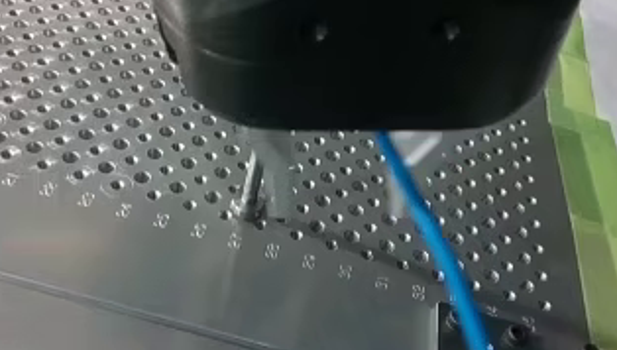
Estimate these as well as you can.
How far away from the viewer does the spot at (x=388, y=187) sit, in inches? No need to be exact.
14 in
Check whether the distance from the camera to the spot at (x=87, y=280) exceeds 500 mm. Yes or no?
no
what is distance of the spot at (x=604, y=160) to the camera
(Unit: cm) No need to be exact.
43 cm
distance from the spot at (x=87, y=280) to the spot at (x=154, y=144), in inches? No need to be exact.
4 in
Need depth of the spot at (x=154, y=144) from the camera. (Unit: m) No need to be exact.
0.35 m
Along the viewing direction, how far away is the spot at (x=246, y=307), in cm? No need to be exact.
28 cm
